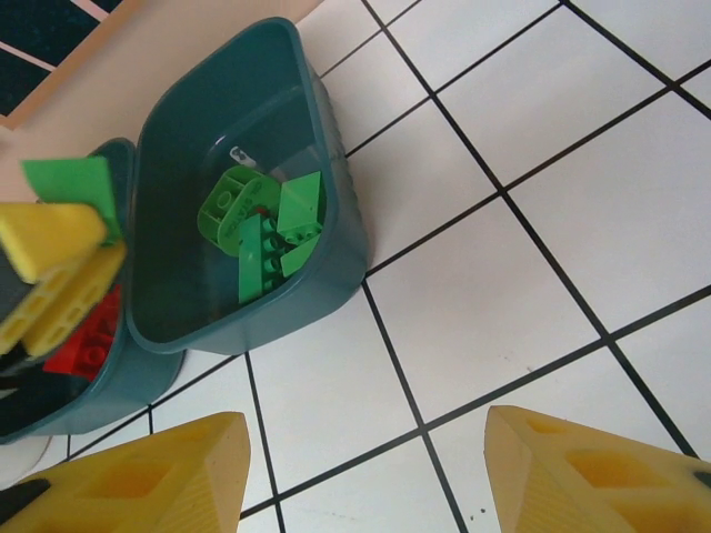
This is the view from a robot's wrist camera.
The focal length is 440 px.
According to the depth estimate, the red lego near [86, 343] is 12.4 inches from the camera.
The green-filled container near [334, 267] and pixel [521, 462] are 6.9 inches apart.
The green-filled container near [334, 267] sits 9.5 inches from the camera.
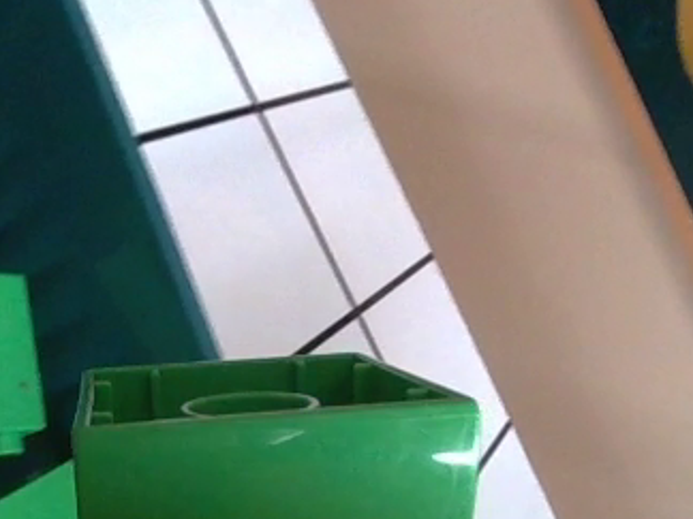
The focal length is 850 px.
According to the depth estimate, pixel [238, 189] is 13.5 inches from the camera.
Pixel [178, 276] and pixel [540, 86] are 12.7 inches apart.
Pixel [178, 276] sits 7.8 inches from the camera.
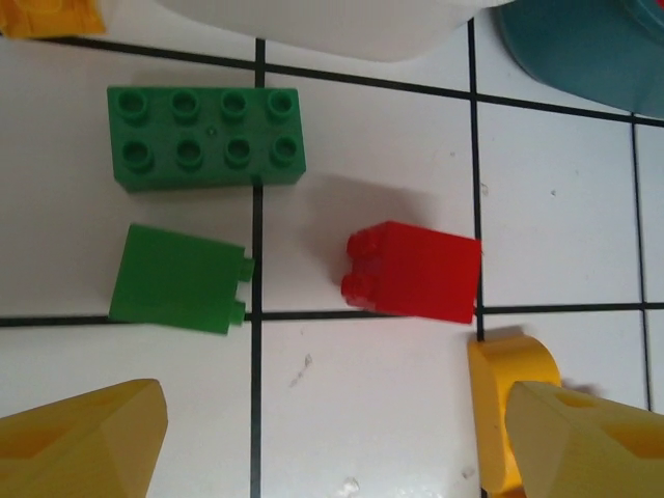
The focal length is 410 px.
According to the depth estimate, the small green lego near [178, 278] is 5.4 inches from the camera.
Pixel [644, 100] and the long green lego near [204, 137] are 7.9 inches apart.
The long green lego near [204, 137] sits 5.4 inches from the camera.
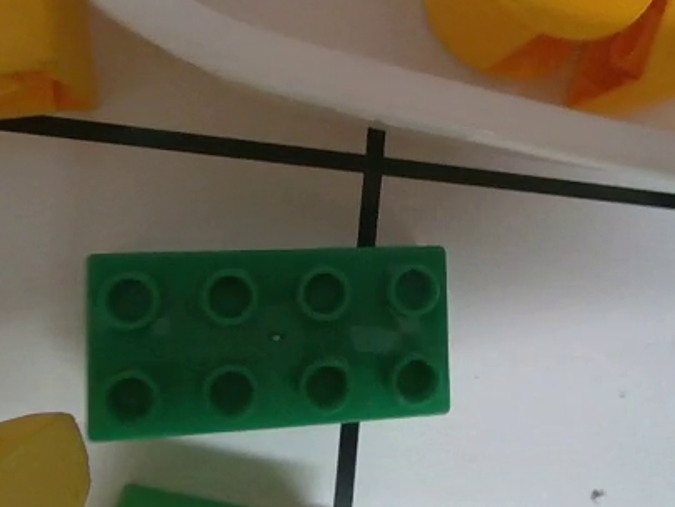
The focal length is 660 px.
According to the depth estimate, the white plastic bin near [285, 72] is 2.9 inches from the camera.
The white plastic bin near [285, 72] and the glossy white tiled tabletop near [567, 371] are 4.1 inches apart.
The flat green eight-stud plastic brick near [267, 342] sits 4.6 inches from the camera.
